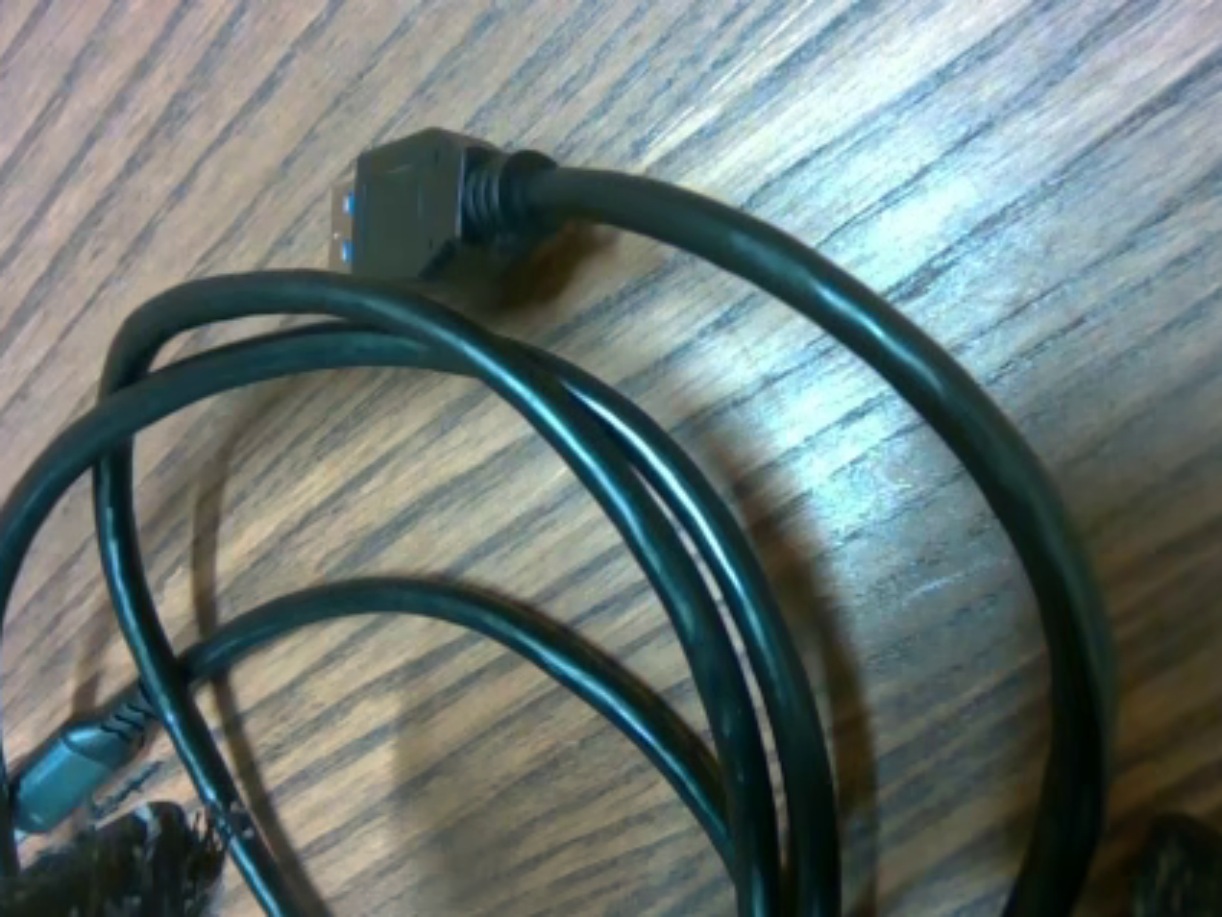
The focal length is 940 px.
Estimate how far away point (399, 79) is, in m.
0.12
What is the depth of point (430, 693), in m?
0.13
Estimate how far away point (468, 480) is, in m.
0.12
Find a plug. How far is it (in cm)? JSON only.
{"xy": [436, 226], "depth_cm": 10.5}
